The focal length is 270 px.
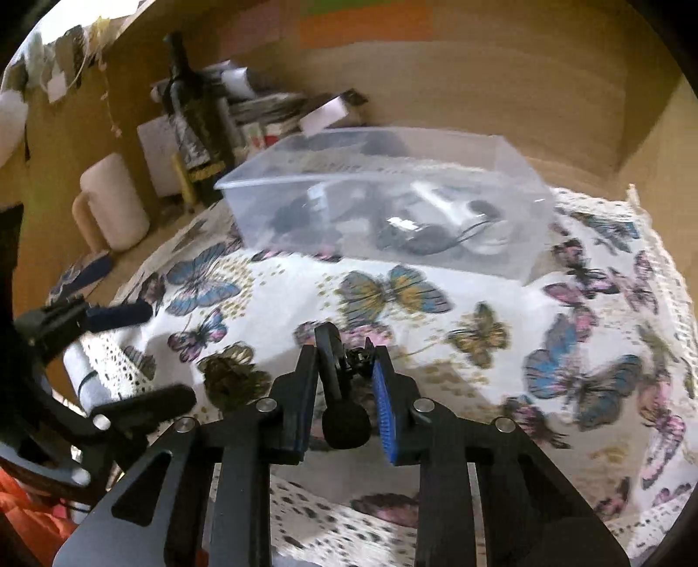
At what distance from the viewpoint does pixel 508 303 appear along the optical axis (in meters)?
0.164

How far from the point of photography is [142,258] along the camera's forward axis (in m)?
0.300

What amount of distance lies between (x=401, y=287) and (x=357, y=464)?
0.397 feet

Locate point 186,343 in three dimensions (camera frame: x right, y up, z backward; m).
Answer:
(-0.118, -0.041, -0.178)

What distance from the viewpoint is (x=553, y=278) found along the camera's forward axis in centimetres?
17.2

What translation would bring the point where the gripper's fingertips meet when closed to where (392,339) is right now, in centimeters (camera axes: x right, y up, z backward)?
(3.0, 0.6, -3.1)

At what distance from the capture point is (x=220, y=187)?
0.196m

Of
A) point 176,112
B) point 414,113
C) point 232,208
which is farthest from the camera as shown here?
point 414,113

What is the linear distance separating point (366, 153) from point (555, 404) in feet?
1.074

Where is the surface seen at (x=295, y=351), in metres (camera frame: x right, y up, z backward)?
(-0.028, -0.039, -0.164)

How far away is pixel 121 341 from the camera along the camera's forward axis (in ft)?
0.586

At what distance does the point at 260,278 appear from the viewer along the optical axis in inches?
8.56

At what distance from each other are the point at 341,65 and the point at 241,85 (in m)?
0.156

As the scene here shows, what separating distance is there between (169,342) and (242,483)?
0.174 m

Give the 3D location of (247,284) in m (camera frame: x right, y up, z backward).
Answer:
(-0.078, 0.004, -0.214)

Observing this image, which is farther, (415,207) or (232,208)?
(232,208)

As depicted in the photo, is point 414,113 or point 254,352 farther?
point 414,113

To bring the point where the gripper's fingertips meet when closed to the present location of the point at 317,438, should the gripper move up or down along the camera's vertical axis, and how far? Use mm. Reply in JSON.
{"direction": "down", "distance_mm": 39}

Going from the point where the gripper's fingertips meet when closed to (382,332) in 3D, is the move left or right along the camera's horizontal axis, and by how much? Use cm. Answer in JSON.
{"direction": "right", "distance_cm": 2.5}

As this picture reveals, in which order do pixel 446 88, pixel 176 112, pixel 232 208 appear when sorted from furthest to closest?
1. pixel 446 88
2. pixel 176 112
3. pixel 232 208

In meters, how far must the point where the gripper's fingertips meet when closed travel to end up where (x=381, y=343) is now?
0.038

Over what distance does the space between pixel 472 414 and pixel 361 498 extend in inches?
2.78

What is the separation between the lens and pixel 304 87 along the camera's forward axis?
0.359 m

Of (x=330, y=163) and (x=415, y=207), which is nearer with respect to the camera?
(x=415, y=207)

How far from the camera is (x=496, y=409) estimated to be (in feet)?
0.386

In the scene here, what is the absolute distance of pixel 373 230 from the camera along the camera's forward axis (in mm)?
193

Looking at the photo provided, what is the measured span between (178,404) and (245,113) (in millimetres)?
369
